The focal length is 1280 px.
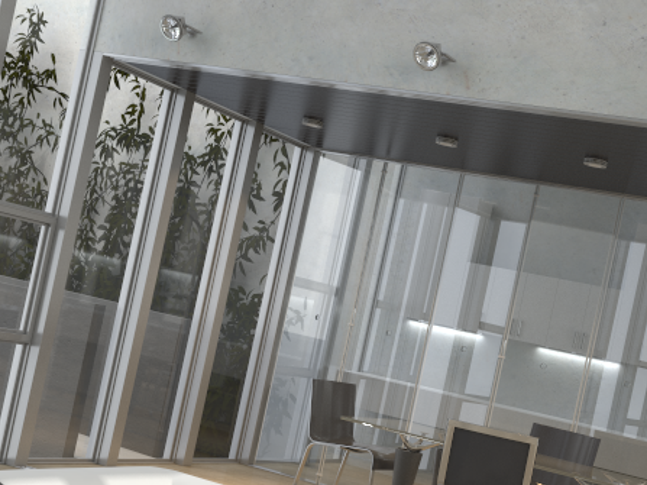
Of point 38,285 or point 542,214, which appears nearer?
point 38,285

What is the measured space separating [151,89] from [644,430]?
13.9 ft

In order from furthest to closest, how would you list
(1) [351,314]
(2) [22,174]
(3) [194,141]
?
(1) [351,314], (3) [194,141], (2) [22,174]

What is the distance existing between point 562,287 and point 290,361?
95.2 inches

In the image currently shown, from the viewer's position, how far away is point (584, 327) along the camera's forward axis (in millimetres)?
9445

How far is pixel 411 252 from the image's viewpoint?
1023cm

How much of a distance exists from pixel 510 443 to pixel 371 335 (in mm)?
3090

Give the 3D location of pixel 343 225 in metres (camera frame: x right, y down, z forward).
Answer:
(0.17, -0.14, 10.55)

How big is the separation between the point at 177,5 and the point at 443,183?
2900mm

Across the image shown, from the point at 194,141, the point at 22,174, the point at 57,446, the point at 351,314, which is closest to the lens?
the point at 22,174

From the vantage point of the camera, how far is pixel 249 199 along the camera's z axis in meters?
10.3

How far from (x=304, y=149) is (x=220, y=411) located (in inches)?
89.8

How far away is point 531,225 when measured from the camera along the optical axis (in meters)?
9.73

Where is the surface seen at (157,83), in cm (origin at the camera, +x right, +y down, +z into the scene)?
(-114, -109, 910)

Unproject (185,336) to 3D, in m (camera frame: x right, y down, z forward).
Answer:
(-1.04, 0.72, 9.84)

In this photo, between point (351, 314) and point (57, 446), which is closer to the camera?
point (57, 446)

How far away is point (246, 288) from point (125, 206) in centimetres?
173

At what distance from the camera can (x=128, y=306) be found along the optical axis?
9.17 meters

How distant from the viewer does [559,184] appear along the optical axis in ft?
31.8

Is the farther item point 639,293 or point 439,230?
point 439,230

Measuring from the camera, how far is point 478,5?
7178mm

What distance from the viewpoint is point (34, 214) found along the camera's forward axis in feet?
27.0

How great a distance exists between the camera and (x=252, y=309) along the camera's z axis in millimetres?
10564
